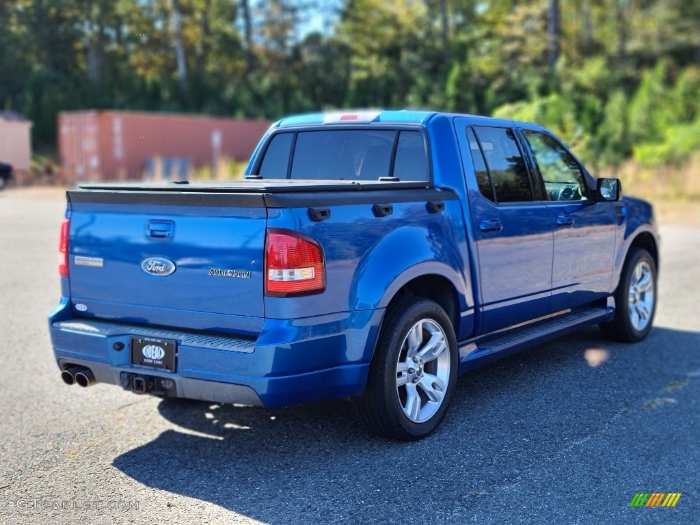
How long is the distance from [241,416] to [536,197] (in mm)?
2645

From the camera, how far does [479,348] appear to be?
5.07 meters

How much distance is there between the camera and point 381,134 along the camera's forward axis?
17.2 ft

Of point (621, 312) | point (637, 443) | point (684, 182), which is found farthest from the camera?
point (684, 182)

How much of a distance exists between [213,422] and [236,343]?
1.20 metres

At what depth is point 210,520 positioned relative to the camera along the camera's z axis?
11.5ft

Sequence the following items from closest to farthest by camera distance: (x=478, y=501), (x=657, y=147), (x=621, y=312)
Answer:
1. (x=478, y=501)
2. (x=621, y=312)
3. (x=657, y=147)

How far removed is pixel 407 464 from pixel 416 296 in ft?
3.40

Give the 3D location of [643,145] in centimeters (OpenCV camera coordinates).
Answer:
(1277, -510, 3344)

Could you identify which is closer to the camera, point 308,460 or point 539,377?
point 308,460

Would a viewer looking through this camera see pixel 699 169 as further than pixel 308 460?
Yes

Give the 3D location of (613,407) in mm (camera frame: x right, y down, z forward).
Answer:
(1752, 966, 5113)

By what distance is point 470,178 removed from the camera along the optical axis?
507 centimetres

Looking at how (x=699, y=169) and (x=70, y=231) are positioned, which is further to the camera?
(x=699, y=169)

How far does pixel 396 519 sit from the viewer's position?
11.4 feet

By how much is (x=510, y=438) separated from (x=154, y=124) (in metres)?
31.1

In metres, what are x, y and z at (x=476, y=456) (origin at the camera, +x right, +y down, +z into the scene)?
(0.70, 1.07, 4.25)

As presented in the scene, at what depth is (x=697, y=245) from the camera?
1478 cm

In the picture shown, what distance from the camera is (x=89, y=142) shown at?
1254 inches

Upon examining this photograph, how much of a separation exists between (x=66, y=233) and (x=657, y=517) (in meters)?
3.55

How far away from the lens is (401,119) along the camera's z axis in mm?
5133

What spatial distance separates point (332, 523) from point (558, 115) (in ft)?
66.2

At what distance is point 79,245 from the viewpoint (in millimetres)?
4520
